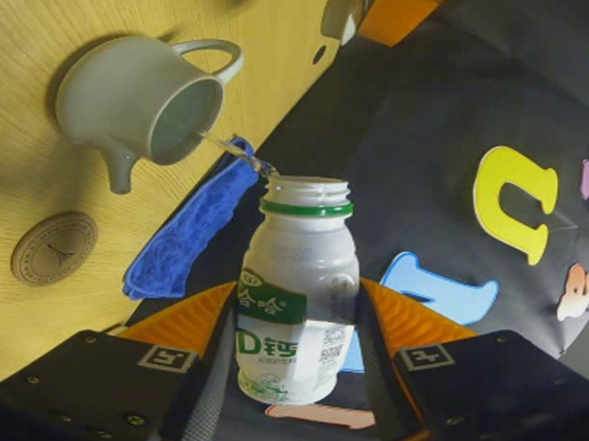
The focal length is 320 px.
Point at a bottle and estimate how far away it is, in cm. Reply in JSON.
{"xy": [299, 283], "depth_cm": 11.7}
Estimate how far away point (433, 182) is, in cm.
59.9
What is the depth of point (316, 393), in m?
0.13
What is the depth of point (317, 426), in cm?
37.5
